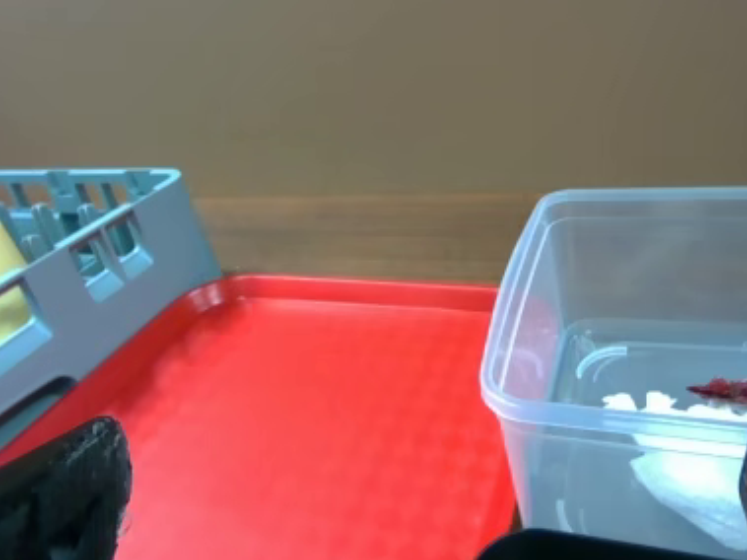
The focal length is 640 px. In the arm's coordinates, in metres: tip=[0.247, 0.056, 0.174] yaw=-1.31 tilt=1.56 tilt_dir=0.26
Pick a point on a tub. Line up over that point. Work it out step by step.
Tub: pixel (639, 275)
Where the gripper would land: below the image
Gap right in the image ~ 0.102 m
Gap up in the image ~ 0.253 m
Image right, in the arm's axes = (cos(yaw), sin(yaw)) = (cos(-1.31), sin(-1.31)) = (0.258, -0.966)
Image up, in the arm's axes = (-sin(yaw), cos(yaw)) = (0.966, 0.258)
Move = gap right * image right + gap up * image up = 0.102 * (0.258, -0.966) + 0.253 * (0.966, 0.258) = (0.271, -0.033) m
Goal = tip + move = (0.247, 0.056) + (0.271, -0.033) = (0.518, 0.023) m
Distance to move = sqrt(0.271**2 + (-0.033)**2) = 0.273 m
Lined up before moving (within 0.02 m)? 0.273 >= 0.02, so no
